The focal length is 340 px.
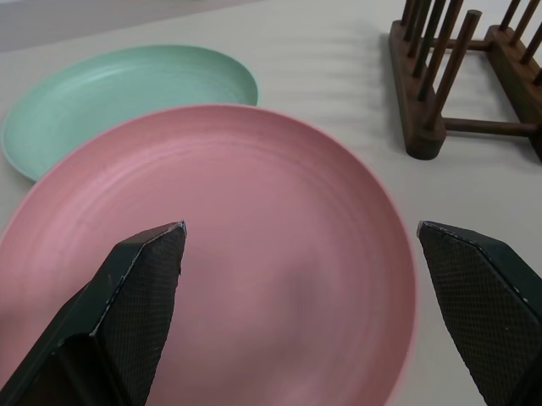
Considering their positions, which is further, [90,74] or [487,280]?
[90,74]

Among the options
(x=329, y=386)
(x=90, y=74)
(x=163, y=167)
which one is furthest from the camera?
(x=90, y=74)

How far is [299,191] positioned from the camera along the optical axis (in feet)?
0.675

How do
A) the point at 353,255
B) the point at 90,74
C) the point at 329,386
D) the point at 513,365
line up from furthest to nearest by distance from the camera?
the point at 90,74 → the point at 353,255 → the point at 329,386 → the point at 513,365

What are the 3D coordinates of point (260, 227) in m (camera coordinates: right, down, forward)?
(-0.006, 0.013, 0.193)

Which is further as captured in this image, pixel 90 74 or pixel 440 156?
pixel 90 74

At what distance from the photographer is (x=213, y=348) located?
14.8 centimetres

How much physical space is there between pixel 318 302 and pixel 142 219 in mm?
111

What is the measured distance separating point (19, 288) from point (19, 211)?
38 millimetres

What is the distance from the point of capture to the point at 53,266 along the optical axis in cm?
17.3

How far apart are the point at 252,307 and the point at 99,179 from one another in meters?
0.118

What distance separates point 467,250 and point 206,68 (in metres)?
0.290

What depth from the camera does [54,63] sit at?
335mm

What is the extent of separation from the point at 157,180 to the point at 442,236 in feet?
0.567

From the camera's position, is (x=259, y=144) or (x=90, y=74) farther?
(x=90, y=74)

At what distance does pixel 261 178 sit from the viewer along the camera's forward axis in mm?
214

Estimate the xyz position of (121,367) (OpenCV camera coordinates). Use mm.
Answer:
(-28, 31, 63)

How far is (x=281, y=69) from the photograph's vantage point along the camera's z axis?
318mm

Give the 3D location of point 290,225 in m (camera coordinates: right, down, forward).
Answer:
(0.012, 0.012, 0.193)

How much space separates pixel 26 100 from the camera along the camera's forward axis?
0.875ft

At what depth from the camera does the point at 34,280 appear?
16.4 centimetres

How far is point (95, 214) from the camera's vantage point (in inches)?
7.61

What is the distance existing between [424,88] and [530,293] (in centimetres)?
22.9
